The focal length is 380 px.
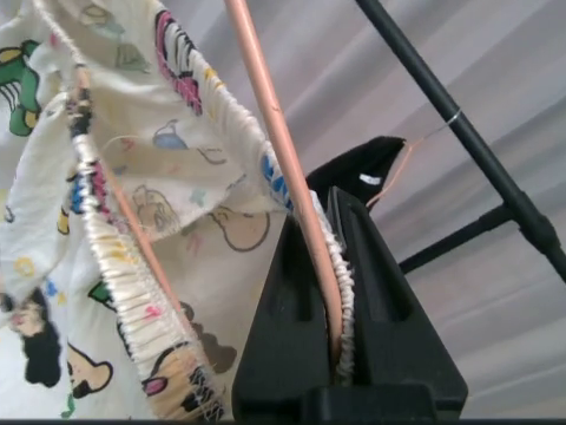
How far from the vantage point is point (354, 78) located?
116.2cm

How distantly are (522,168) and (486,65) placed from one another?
0.898 feet

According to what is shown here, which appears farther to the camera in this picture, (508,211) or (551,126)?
(551,126)

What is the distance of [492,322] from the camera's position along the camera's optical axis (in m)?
1.088

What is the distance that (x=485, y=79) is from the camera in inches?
36.99

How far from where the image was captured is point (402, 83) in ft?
3.535

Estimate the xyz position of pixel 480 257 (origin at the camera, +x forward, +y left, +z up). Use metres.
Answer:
(1.076, -0.565, -0.130)

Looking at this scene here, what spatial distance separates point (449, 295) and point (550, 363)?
30.3 centimetres

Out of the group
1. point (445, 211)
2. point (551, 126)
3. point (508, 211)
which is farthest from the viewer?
point (445, 211)

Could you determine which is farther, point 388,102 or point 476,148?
point 388,102

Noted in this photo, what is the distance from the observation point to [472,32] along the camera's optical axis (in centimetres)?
92.6

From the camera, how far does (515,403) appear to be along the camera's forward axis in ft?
3.581

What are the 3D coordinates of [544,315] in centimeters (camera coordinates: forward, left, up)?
(100.8, -70.7, -27.9)

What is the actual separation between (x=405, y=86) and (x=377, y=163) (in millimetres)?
570

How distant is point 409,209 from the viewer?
118.8cm

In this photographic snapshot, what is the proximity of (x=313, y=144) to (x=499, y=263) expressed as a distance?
0.685 m

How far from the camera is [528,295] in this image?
1.027 m

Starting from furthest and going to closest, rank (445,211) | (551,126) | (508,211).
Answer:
1. (445,211)
2. (551,126)
3. (508,211)

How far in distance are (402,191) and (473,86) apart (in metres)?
0.354

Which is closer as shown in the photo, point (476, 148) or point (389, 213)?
point (476, 148)

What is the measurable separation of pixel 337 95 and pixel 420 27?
30.9 cm

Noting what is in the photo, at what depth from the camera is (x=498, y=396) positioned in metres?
1.116

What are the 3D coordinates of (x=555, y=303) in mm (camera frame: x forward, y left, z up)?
(997, -731, -245)
